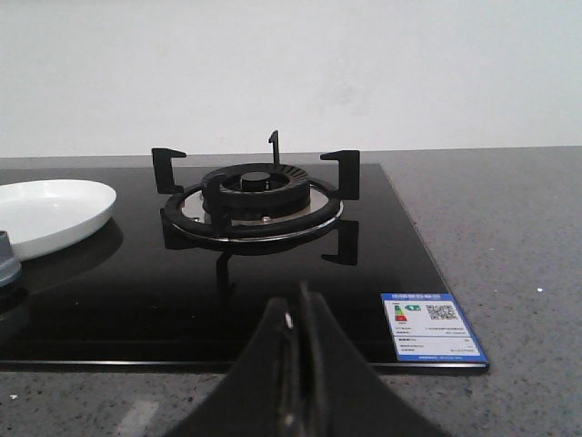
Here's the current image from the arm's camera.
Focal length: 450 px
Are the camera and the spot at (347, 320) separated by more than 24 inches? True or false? False
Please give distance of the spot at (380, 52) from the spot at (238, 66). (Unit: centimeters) Approximately 21.0 centimeters
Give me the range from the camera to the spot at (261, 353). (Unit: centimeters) Approximately 8.1 centimeters
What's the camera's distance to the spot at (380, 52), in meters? Approximately 0.656 meters
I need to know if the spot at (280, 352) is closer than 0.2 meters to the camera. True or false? True
